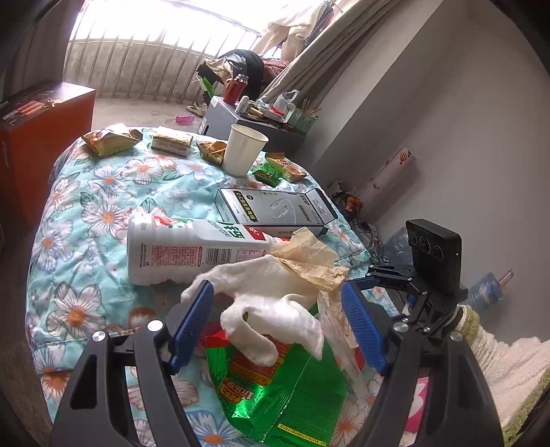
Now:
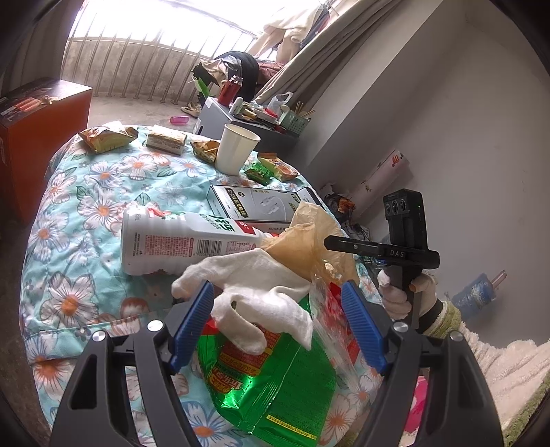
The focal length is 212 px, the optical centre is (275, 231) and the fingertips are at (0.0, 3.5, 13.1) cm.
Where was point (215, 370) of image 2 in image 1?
[226, 380]
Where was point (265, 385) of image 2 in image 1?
[277, 395]
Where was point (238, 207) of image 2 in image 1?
[247, 211]
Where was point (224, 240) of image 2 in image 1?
[234, 248]
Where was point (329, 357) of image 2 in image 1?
[339, 364]
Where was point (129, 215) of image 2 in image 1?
[135, 224]
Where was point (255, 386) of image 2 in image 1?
[267, 395]
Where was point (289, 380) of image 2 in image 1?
[300, 388]
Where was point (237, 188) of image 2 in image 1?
[246, 191]
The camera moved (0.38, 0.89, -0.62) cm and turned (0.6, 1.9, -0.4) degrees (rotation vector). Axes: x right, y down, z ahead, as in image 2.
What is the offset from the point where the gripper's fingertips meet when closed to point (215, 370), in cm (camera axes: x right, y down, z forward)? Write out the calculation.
Match in image 1: (226, 380)
Lens distortion: too large to triangulate
Estimated depth ≈ 14.4 cm
Right of the camera ≈ -5.0 cm
Down from the camera ≈ 11.6 cm
Offset = (right, down, depth) - fingertips = (-5.0, 11.6, 14.4) - (0.0, 3.5, 13.1) = (-5.0, 8.1, 1.3) cm
Would the fingertips close on that exact spot? no
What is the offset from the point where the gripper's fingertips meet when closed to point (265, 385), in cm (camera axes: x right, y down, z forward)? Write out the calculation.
Match in image 1: (277, 395)
Lens distortion: too large to triangulate
Estimated depth ≈ 14.1 cm
Right of the camera ≈ -0.8 cm
Down from the camera ≈ 12.7 cm
Offset = (right, down, depth) - fingertips = (-0.8, 12.7, 14.1) - (0.0, 3.5, 13.1) = (-0.8, 9.2, 1.0) cm
Would the fingertips close on that exact spot? no
